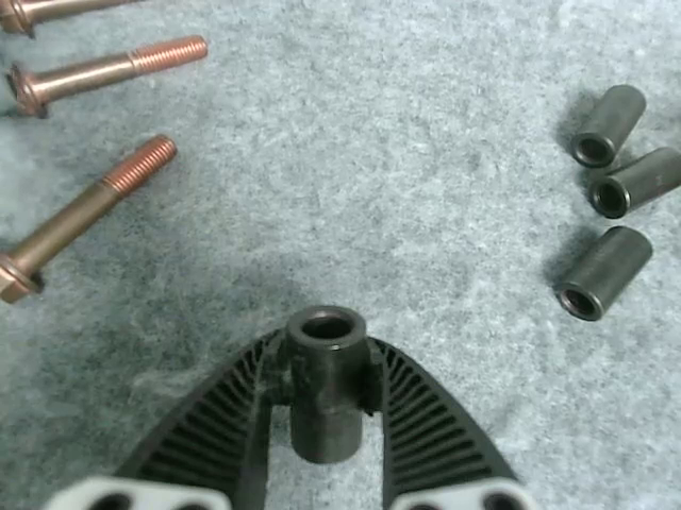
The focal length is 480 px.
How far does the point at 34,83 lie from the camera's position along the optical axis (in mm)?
169

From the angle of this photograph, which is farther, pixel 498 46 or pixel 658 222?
pixel 498 46

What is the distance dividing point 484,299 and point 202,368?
3.82 inches

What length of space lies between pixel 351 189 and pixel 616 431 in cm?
12.1

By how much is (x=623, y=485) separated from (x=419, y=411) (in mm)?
96

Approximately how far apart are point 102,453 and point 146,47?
0.147m

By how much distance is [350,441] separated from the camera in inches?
4.68

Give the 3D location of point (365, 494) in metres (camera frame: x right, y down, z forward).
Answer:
(0.004, 0.070, 0.140)

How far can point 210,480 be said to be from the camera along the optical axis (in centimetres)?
8.0

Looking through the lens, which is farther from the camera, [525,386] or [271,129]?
[271,129]

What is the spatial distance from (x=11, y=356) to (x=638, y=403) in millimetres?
200

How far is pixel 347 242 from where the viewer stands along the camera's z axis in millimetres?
172

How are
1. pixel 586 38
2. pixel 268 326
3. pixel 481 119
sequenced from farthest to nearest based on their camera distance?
pixel 586 38 → pixel 481 119 → pixel 268 326

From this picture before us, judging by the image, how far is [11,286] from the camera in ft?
0.474

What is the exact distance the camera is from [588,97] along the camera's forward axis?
0.705 feet

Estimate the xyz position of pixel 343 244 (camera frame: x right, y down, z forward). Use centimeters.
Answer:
(-0.3, -0.4, 17.1)

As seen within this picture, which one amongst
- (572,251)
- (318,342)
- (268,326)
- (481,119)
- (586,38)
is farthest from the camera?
(586,38)

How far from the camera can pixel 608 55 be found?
0.745 ft

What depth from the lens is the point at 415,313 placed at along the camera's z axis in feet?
0.535

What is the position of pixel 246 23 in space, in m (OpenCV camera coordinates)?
(-0.046, -0.100, 0.209)

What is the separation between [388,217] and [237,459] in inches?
4.38

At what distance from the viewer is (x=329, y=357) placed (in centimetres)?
10.6

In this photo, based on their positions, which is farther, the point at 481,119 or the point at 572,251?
the point at 481,119
